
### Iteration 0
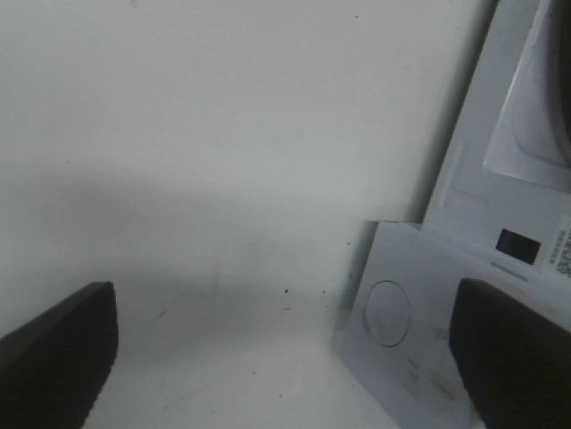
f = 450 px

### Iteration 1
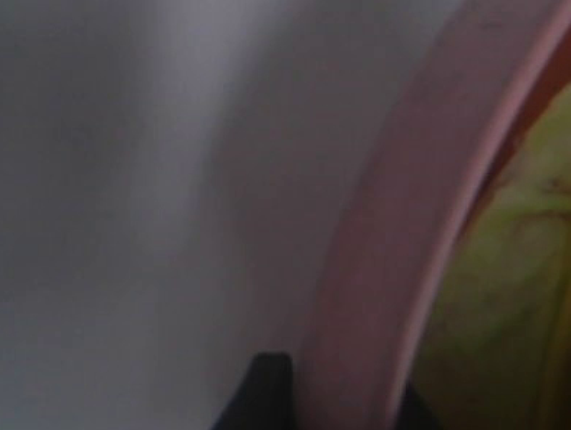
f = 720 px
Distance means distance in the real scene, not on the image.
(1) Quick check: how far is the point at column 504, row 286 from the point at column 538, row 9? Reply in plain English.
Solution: I'd say 2 inches.
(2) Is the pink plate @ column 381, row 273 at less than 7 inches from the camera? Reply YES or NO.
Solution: YES.
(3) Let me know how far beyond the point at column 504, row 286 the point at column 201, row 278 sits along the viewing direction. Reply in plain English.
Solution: Depth difference is 3 inches.
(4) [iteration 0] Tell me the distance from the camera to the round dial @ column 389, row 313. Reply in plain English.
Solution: 10 inches from the camera.
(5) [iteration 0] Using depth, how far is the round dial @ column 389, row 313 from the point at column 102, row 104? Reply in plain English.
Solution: They're about 7 inches apart.
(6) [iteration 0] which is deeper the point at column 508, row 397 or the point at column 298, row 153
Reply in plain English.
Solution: The point at column 298, row 153, I'd say.
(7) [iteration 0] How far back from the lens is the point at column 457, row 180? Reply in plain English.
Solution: 10 inches.
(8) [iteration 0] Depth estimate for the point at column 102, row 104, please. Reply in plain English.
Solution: Looks like 8 inches.
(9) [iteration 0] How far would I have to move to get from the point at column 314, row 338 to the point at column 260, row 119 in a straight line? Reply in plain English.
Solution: Around 6 inches.
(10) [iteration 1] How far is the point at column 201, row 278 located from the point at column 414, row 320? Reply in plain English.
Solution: About 5 inches, straight-line.
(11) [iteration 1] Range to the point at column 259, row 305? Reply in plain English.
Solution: Somewhere near 8 inches.
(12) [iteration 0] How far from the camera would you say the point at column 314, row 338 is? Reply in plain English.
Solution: Roughly 12 inches.
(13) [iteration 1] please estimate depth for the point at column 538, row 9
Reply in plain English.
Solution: About 3 inches.
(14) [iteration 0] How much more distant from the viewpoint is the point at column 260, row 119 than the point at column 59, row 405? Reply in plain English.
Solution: About 6 inches further away.
